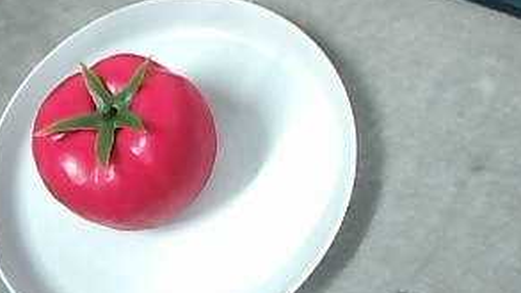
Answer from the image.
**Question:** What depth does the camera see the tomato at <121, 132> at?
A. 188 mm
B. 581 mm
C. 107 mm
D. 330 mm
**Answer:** D.

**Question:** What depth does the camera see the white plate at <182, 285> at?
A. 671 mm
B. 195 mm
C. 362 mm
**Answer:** C.

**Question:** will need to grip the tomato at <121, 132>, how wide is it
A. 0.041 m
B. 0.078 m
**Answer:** B.

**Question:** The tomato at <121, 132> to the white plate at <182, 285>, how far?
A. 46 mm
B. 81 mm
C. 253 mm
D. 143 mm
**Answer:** B.

